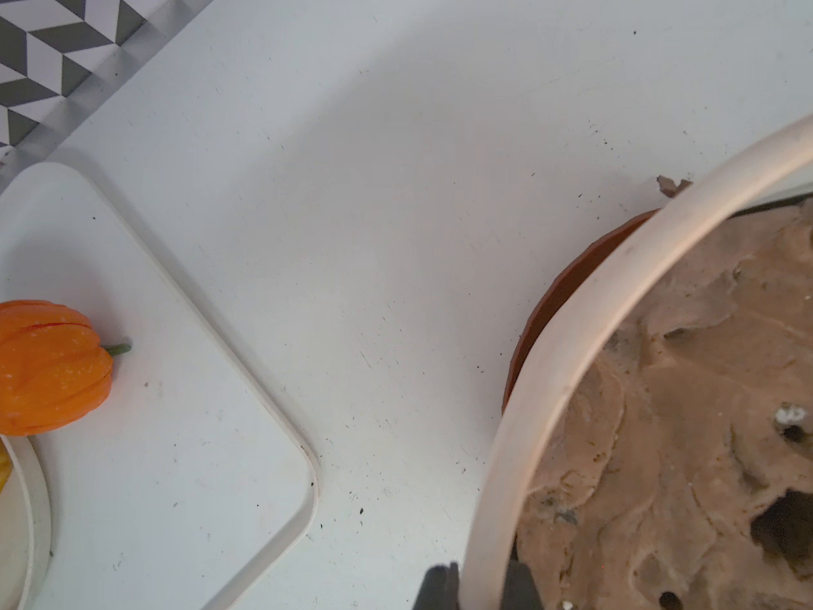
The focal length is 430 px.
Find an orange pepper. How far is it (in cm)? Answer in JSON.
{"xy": [25, 373], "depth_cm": 20.9}
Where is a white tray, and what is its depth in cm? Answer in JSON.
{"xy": [181, 454], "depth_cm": 24.7}
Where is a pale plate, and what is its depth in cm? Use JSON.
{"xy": [40, 522], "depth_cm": 25.3}
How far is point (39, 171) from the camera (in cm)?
27.0
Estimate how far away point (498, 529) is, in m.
0.077
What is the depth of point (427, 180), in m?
0.229
